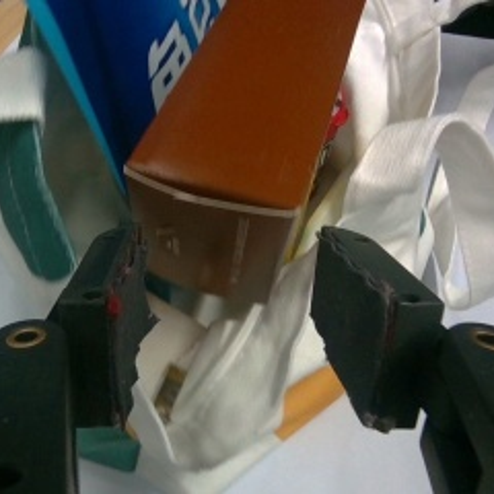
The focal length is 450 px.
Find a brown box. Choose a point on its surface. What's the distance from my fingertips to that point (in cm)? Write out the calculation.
Where the fingertips would meet: pixel (229, 272), depth: about 11.2 cm
Brown box: pixel (221, 167), depth: about 11.9 cm
Ahead = object depth - fingertip depth = 11.9 - 11.2 = 0.7 cm
Right of the fingertips: about -0.2 cm
Down from the fingertips: about -2.8 cm
Straight-line distance = sqrt(ahead^2 + right^2 + down^2) = sqrt(0.7^2 + (-0.2)^2 + (-2.8)^2) = 2.9 cm
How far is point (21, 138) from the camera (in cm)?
12.9
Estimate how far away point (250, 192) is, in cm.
11.5
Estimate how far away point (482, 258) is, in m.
0.198
